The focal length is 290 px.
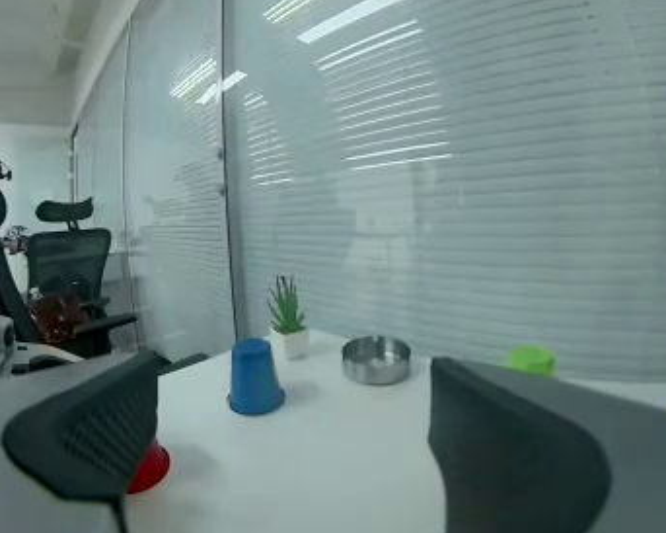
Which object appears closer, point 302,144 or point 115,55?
point 302,144

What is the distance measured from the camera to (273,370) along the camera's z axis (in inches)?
13.60

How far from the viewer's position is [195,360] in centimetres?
66.8

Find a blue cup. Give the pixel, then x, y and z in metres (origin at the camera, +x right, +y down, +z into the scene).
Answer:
(256,376), at (-0.084, 0.128, 0.325)

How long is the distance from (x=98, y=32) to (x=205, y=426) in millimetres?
3357

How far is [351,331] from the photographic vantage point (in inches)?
24.05

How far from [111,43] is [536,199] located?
8.539 ft

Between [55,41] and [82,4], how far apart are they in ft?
2.518

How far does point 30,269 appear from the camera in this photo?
1.088 meters

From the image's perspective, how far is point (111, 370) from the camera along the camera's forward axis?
6.7cm

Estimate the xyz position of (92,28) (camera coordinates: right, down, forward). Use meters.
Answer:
(-2.512, -2.487, 1.849)

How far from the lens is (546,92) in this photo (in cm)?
33.9

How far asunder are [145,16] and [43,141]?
3308 millimetres

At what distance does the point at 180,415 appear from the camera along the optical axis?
0.305 m

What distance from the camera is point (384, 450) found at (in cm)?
27.5

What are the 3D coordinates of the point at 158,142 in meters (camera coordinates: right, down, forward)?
(-0.719, -0.503, 1.014)

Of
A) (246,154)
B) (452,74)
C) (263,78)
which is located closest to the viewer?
(452,74)

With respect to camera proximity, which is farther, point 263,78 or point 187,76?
point 187,76
